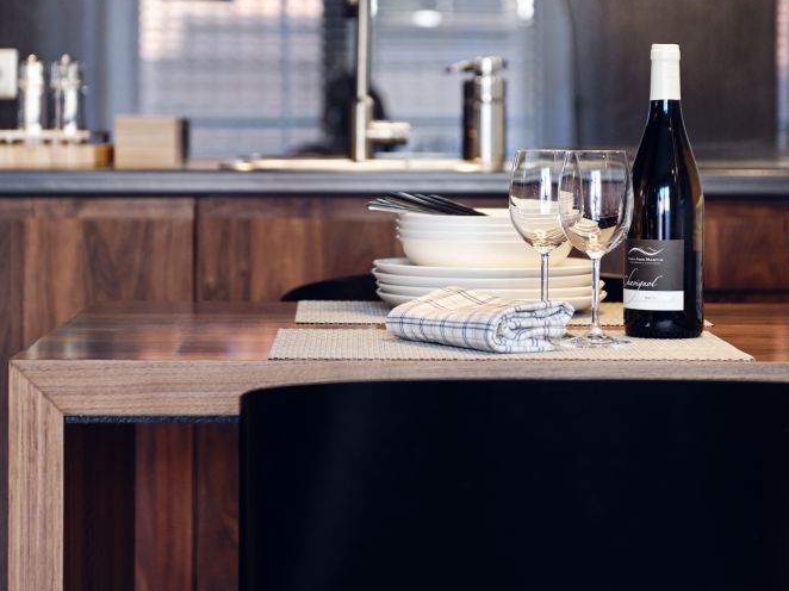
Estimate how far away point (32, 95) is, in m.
3.510
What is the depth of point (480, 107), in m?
3.451
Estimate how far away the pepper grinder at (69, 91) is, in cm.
352.7
